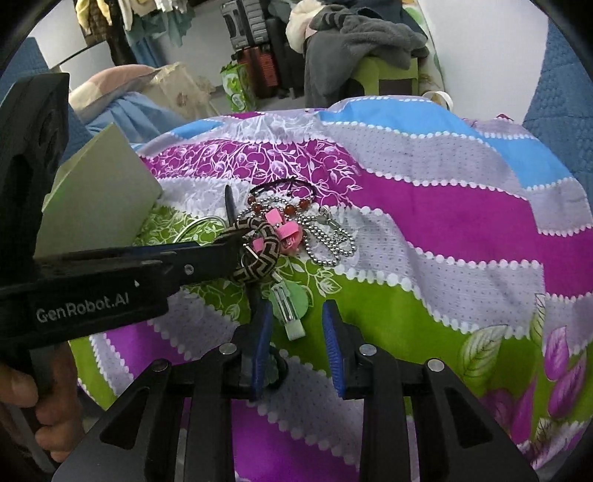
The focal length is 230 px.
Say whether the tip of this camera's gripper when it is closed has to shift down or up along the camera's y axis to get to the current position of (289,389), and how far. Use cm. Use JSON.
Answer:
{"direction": "down", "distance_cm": 4.5}

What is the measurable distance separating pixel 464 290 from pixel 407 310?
56 millimetres

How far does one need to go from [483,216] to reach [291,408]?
0.19 metres

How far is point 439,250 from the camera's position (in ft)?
0.47

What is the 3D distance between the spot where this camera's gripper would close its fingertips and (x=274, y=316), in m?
0.02

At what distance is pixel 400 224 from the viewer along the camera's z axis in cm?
15.9

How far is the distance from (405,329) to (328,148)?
0.490 ft

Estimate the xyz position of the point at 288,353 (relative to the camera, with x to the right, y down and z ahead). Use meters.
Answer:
(-0.004, 0.063, 0.125)

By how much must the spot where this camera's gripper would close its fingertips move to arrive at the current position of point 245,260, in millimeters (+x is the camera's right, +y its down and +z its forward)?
(-35, -27, 23)

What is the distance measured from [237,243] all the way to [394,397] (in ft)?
0.45

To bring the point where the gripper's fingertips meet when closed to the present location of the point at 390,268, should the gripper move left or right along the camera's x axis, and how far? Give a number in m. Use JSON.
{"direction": "right", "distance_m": 0.054}

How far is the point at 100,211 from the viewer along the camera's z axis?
0.15 meters

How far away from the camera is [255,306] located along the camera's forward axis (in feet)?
0.46

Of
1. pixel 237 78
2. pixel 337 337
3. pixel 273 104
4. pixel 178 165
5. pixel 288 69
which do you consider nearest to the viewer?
pixel 337 337

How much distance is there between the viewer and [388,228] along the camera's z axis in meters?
0.14

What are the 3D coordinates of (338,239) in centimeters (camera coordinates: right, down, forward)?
(3.2, -0.5, 16.2)

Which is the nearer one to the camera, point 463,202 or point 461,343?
point 461,343

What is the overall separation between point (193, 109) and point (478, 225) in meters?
0.85

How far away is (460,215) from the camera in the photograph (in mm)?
140

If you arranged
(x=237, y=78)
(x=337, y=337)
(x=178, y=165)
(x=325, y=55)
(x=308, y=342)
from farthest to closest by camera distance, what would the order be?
1. (x=237, y=78)
2. (x=325, y=55)
3. (x=178, y=165)
4. (x=308, y=342)
5. (x=337, y=337)

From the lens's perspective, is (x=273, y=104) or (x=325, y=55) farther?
(x=273, y=104)

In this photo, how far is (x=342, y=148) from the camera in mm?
180

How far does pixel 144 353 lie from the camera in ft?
0.42

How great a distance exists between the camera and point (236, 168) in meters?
0.21

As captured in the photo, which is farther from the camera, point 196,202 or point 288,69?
point 288,69

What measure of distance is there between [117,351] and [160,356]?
53 mm

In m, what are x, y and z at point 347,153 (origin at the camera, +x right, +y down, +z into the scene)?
(0.045, -0.079, 0.179)
